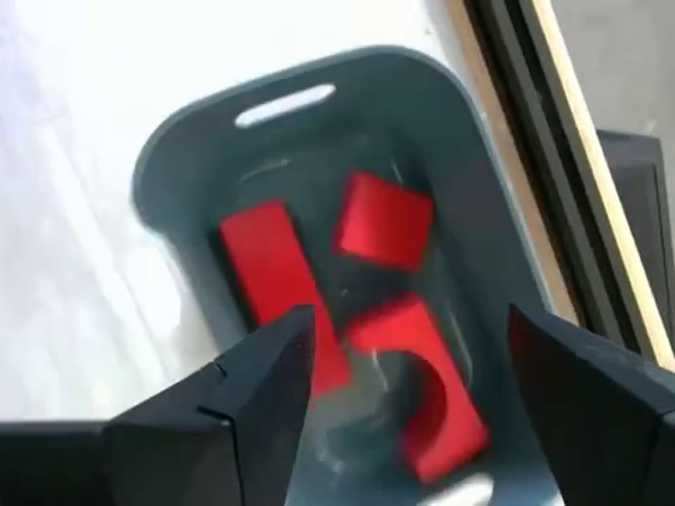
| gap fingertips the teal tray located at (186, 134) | 3.3 in |
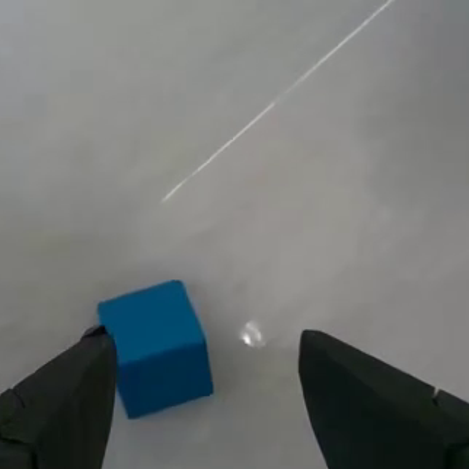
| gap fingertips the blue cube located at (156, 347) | 1.5 in |
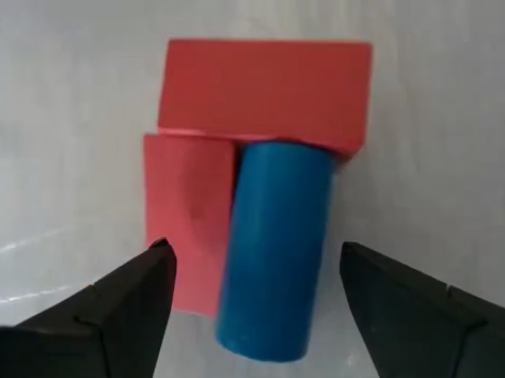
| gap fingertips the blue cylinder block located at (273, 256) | 0.4 in |
